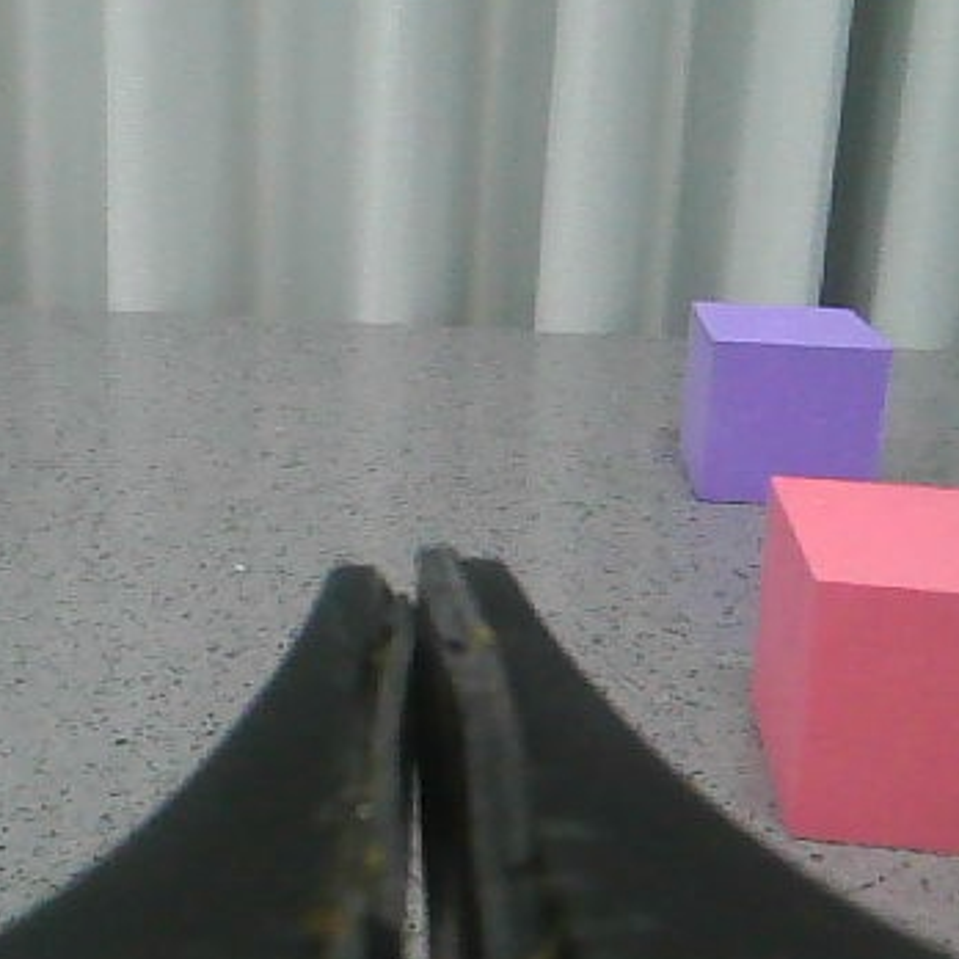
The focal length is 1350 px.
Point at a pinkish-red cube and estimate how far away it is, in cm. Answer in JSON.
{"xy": [938, 637], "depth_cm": 27.7}
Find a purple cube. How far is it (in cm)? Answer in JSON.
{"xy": [784, 384], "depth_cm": 47.1}
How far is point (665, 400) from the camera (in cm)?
59.8
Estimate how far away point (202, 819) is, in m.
0.076
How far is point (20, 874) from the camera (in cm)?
27.3
